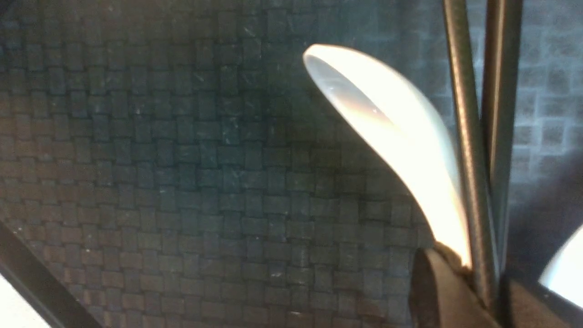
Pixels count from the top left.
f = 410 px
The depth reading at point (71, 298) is 0.215 m.
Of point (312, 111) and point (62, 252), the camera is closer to point (312, 111).
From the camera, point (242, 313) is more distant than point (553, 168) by 0.038 m.
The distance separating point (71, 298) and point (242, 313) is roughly 0.093 m.
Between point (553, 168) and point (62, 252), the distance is 0.229 m.
